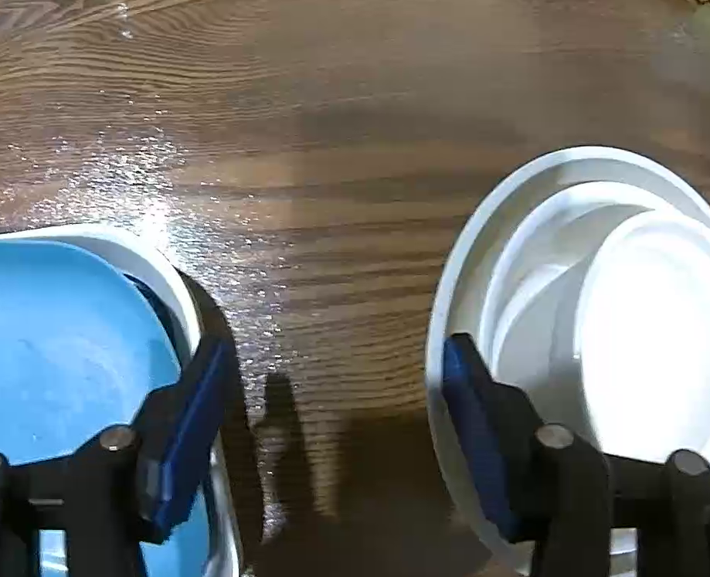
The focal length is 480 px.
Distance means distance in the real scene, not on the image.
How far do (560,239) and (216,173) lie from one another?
0.416ft

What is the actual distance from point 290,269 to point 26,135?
0.134 metres

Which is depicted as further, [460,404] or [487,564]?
[487,564]

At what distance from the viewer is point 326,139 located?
0.185 m

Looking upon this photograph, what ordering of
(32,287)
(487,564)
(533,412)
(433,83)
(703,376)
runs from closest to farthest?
(533,412), (703,376), (32,287), (487,564), (433,83)

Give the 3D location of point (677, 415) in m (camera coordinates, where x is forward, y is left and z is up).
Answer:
(0.108, -0.090, -0.039)

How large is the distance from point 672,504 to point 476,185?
0.497ft

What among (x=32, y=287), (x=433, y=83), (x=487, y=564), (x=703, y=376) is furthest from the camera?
(x=433, y=83)

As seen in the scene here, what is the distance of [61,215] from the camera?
16.1 cm

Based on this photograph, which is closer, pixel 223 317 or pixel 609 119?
pixel 223 317

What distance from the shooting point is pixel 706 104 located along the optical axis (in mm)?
235

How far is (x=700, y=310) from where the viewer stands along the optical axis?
0.115 metres

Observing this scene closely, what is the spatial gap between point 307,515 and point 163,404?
0.088 m

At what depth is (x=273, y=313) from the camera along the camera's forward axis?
16.7 centimetres

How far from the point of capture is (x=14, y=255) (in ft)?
0.412

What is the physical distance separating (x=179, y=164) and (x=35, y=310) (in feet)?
0.262

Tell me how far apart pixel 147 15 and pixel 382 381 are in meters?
0.198

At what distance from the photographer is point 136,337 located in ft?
0.431

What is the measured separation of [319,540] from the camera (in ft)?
0.499

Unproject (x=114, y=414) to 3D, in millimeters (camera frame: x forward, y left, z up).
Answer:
(138, 78, -44)

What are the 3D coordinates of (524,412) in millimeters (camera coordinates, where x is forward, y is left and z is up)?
(88, -34, -25)

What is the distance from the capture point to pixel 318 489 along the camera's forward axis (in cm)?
15.6
